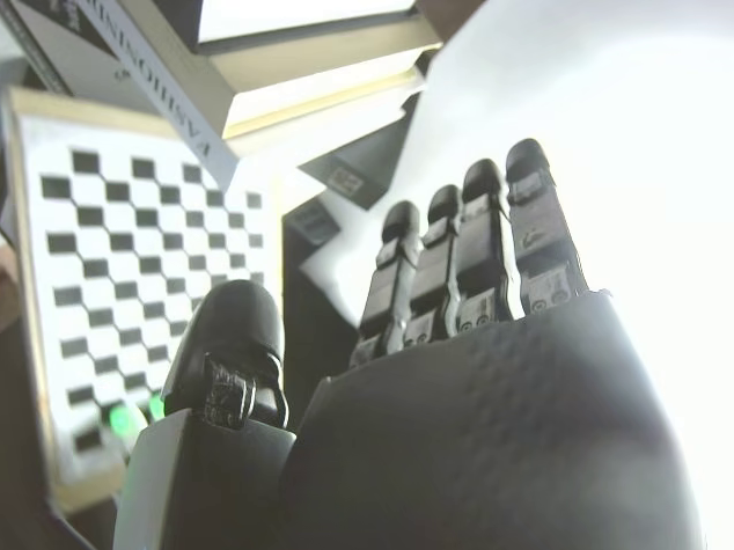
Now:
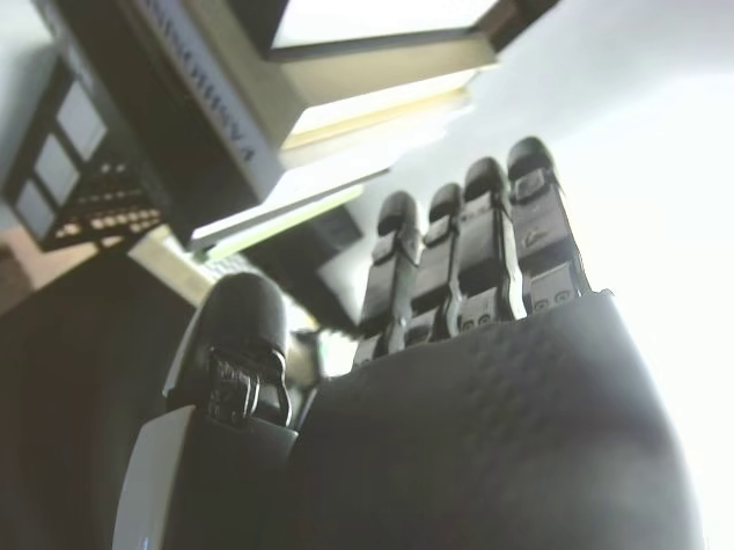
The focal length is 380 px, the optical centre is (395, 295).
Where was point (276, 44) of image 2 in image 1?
[201, 38]
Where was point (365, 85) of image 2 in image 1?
[299, 70]
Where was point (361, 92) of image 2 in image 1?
[295, 77]
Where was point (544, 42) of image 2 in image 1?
[497, 19]
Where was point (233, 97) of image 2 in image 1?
[177, 94]
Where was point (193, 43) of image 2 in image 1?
[138, 47]
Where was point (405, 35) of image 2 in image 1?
[340, 21]
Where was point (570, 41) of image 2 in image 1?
[520, 15]
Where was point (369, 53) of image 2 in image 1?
[303, 41]
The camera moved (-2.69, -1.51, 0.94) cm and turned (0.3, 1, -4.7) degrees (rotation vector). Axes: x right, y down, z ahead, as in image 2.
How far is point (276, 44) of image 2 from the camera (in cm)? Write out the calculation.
Same point in image 1: (201, 38)
Lens distortion: small
With the camera's turn undone = (201, 38) rotated by (-0.3, -1, 4.7) degrees = (215, 23)
Shift in x = 215 - 276 = -61 px
Pixels from centre = 215 - 395 = -180 px
Depth = (focal length · move right - pixels from centre · move ahead) / shift = (380 · (-2.69) - (-180) · 0.94) / (-61) = (-1022.2 - (-169.2)) / (-61) = -853 / (-61) = 14.0 cm
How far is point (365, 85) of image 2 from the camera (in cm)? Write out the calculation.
Same point in image 1: (299, 70)
Lens distortion: small
With the camera's turn undone = (299, 70) rotated by (-0.3, -1, 4.7) degrees = (311, 64)
Shift in x = 311 - 365 = -54 px
Pixels from centre = 311 - 395 = -84 px
Depth = (focal length · move right - pixels from centre · move ahead) / shift = (380 · (-2.69) - (-84) · 0.94) / (-54) = (-1022.2 - (-78.96)) / (-54) = -943.24 / (-54) = 17.5 cm
